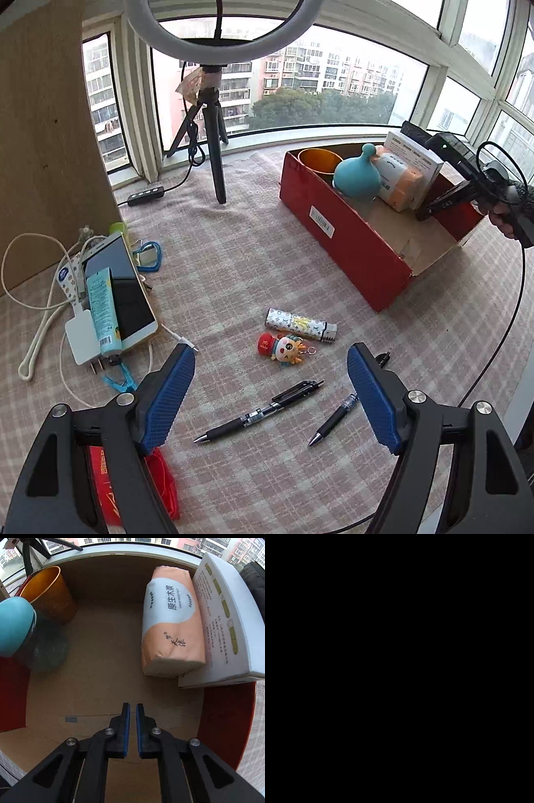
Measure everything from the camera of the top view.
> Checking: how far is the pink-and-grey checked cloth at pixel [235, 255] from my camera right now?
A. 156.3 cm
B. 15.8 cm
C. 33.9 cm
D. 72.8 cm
C.
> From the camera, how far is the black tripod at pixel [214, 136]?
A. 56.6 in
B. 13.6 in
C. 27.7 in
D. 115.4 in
B.
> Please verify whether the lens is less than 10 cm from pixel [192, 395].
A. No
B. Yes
A.
